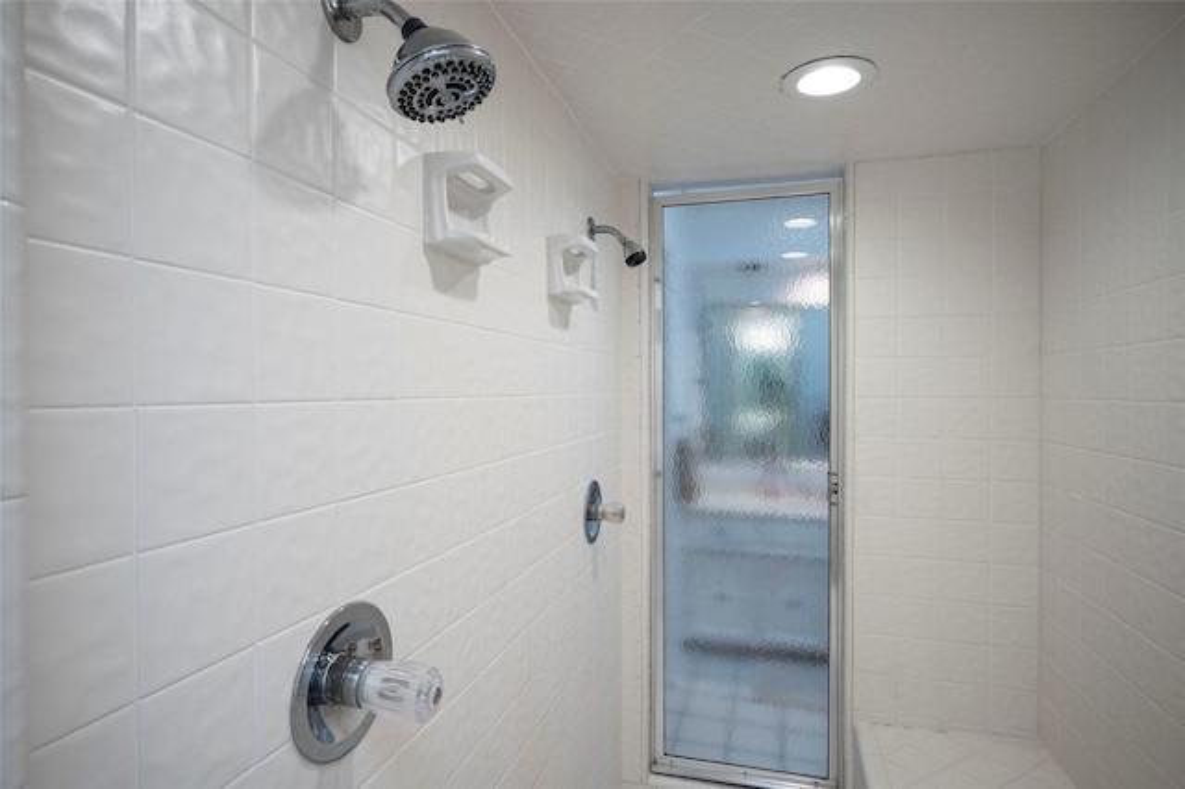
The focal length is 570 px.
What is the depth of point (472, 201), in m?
0.863
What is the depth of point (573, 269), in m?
1.348
